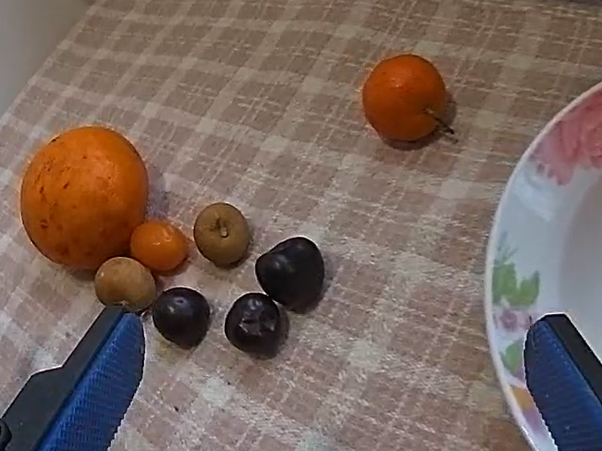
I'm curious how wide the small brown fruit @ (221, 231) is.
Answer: About 1.1 in.
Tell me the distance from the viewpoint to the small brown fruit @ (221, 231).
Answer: About 9.6 in.
